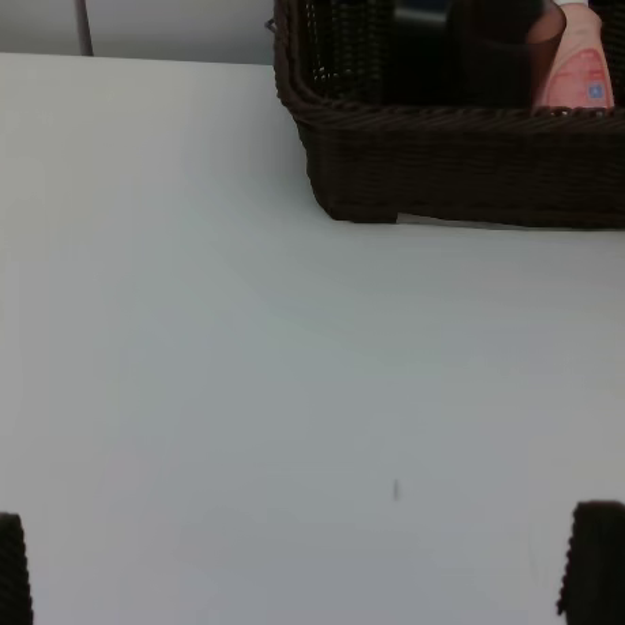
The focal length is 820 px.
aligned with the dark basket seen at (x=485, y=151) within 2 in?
No.
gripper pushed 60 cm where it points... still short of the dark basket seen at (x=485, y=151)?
No.
